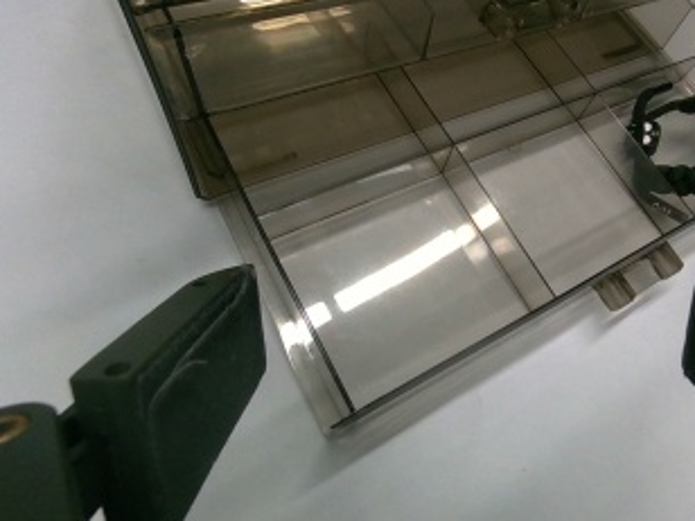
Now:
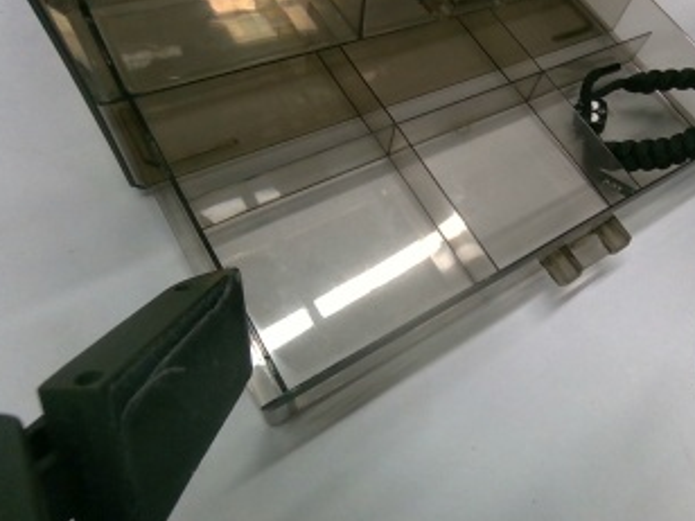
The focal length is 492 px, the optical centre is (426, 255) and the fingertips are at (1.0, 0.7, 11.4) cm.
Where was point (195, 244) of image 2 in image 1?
[258, 255]
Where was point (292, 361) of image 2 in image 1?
[358, 382]
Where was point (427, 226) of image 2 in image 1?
[480, 245]
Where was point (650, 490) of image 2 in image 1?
out of view
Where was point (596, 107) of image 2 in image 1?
[649, 129]
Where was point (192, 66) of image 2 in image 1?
[264, 86]
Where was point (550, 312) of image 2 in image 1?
[599, 334]
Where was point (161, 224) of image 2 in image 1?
[224, 235]
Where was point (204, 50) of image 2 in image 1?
[275, 72]
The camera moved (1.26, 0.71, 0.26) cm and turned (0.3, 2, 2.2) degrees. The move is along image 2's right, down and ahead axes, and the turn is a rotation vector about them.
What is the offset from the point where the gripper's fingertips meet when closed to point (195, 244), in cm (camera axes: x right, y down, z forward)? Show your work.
In image 1: (258, 255)
Lens distortion: small
Corrected for the turn = (258, 255) rotated by (-0.3, -2, -2.2) degrees = (239, 264)
Disparity in x = 239 - 195 = 44 px
Pixels from centre = 239 - 426 = -187 px
Depth = (focal length × move right - pixels from centre × move ahead) / disparity = (492 × 1.26 - (-187) × 0.26) / 44 = (619.92 - (-48.62)) / 44 = 668.54 / 44 = 15.2 cm
Right of the camera = (x - centre x) × depth / focal length = (195 - 426) × 15.2 / 492 = -7.1 cm
Down from the camera = (y - centre y) × depth / focal length = (244 - 255) × 15.2 / 492 = -0.3 cm
From the fingertips = (right, down, depth) - fingertips = (-7.1, -0.3, 15.2) - (1.0, 0.7, 11.4) = (-8.1, -1.0, 3.8) cm
Between the fingers? no
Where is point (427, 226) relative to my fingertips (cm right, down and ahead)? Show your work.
In image 1: (480, 245)
Lens distortion: small
Corrected for the turn = (480, 245) rotated by (-0.3, -2, -2.2) degrees = (462, 246)
Disparity in x = 462 - 427 = 35 px
Pixels from centre = 462 - 426 = 36 px
Depth = (focal length × move right - pixels from centre × move ahead) / disparity = (492 × 1.26 - 36 × 0.26) / 35 = (619.92 - 9.36) / 35 = 610.56 / 35 = 17.4 cm
Right of the camera = (x - centre x) × depth / focal length = (427 - 426) × 17.4 / 492 = 0.0 cm
Down from the camera = (y - centre y) × depth / focal length = (226 - 255) × 17.4 / 492 = -1.0 cm
From the fingertips = (right, down, depth) - fingertips = (0.0, -1.0, 17.4) - (1.0, 0.7, 11.4) = (-1.0, -1.7, 6.0) cm
Between the fingers? no
